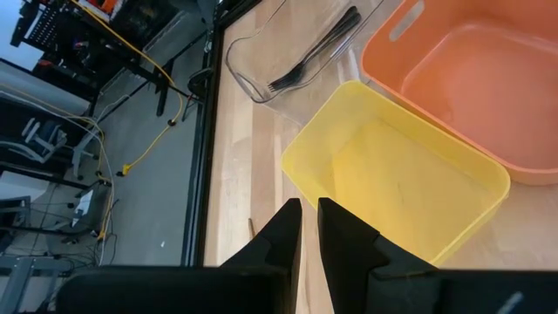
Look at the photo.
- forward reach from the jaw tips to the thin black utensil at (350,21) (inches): 15.1
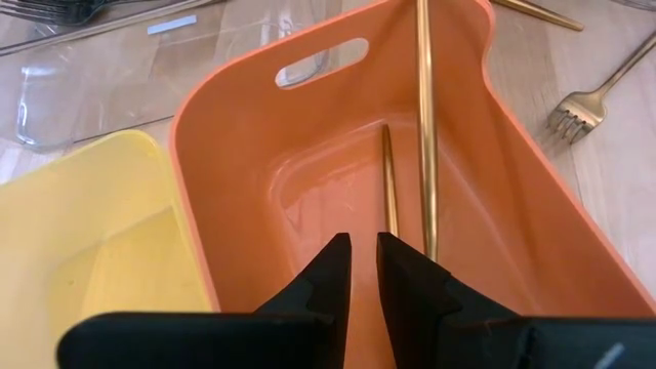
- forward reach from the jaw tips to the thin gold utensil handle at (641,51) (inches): 5.0
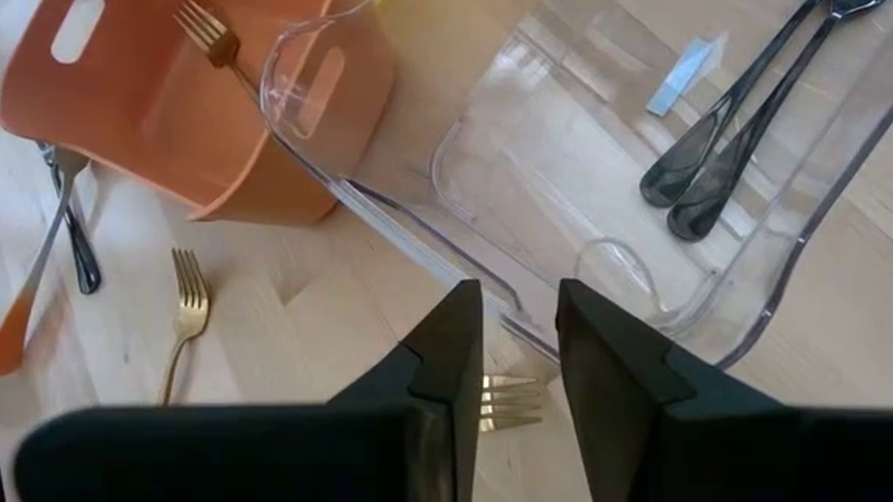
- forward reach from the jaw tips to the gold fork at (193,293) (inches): 6.5
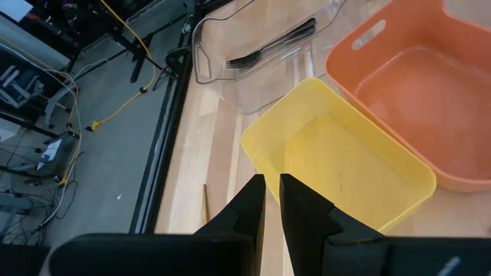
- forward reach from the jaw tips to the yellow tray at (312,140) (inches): 9.0
